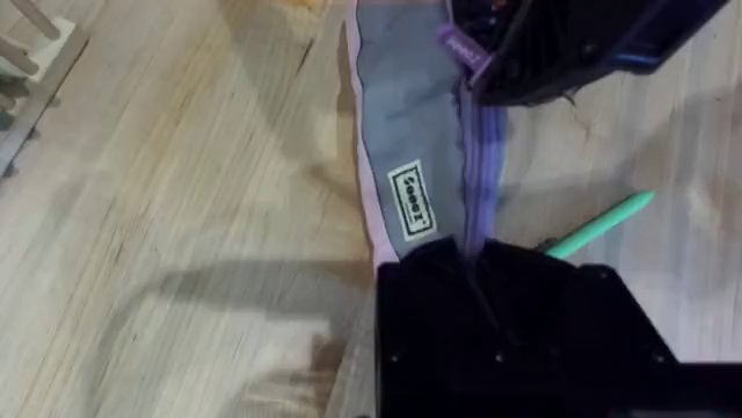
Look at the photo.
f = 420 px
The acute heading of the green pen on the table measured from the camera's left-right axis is 30°.
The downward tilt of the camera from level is 74°.
